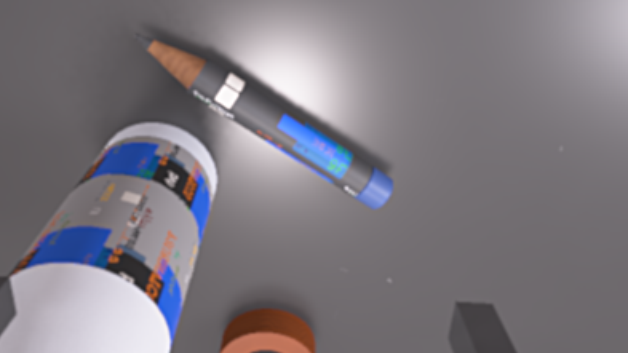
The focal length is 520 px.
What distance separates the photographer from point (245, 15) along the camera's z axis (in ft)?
0.76

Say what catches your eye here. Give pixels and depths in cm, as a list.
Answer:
- bottle (99,293): 15.6 cm
- marker (274,123): 23.8 cm

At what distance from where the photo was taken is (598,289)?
1.029 ft

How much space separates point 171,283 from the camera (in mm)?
186

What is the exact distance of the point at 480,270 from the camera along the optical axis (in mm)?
305

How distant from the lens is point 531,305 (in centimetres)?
31.9

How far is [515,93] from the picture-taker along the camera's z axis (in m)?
0.25

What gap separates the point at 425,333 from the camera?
0.33m

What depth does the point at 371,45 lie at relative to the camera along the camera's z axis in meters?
0.24
